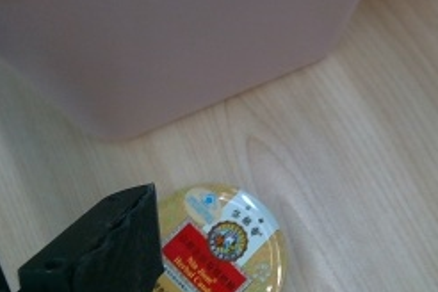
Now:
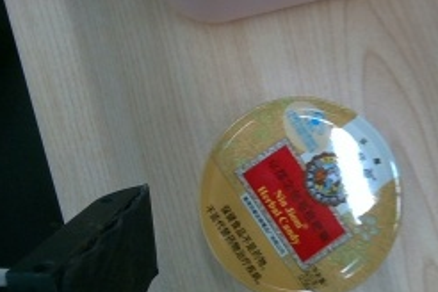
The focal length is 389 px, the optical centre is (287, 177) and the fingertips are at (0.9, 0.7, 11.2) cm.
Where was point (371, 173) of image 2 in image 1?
[257, 230]
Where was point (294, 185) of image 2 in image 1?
[201, 251]
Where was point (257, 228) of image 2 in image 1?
[177, 290]
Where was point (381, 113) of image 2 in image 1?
[268, 181]
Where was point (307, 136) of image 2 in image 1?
[204, 212]
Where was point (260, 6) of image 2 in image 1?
[159, 121]
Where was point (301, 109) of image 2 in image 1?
[197, 193]
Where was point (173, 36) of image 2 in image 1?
[96, 154]
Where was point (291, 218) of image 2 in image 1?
[202, 276]
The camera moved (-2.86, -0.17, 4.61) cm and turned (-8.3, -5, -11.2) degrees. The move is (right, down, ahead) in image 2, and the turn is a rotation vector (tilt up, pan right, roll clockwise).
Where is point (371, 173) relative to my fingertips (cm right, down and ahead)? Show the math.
Same point in image 1: (257, 230)
Lens distortion: small
Without the rotation = (257, 230) rotated by (8.3, 5, 11.2) degrees = (287, 170)
Shift in x = 287 − 371 = -84 px
Pixels from centre = 287 − 287 = 0 px
Depth = (focal length × move right − pixels from centre × move ahead) / shift = (389 × (-2.86) − 0 × 4.61) / (-84) = (-1112.54 − 0) / (-84) = -1112.54 / (-84) = 13.2 cm
Right of the camera = (x − centre x) × depth / focal length = (371 − 287) × 13.2 / 389 = 2.9 cm
Down from the camera = (y − centre y) × depth / focal length = (173 − 177) × 13.2 / 389 = -0.1 cm
Offset = (right, down, depth) − fingertips = (2.9, -0.1, 13.2) − (0.9, 0.7, 11.2) = (2.0, -0.8, 2.0) cm
Between the fingers? no
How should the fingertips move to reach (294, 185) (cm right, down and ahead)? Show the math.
Same point in image 1: (201, 251)
Lens distortion: small
Without the rotation = (201, 251) rotated by (8.3, 5, 11.2) degrees = (230, 179)
Shift in x = 230 − 294 = -64 px
Pixels from centre = 230 − 287 = -57 px
Depth = (focal length × move right − pixels from centre × move ahead) / shift = (389 × (-2.86) − (-57) × 4.61) / (-64) = (-1112.54 − (-262.77)) / (-64) = -849.77 / (-64) = 13.3 cm
Right of the camera = (x − centre x) × depth / focal length = (294 − 287) × 13.3 / 389 = 0.2 cm
Down from the camera = (y − centre y) × depth / focal length = (185 − 177) × 13.3 / 389 = 0.3 cm
Offset = (right, down, depth) − fingertips = (0.2, 0.3, 13.3) − (0.9, 0.7, 11.2) = (-0.7, -0.4, 2.1) cm
Between the fingers? no
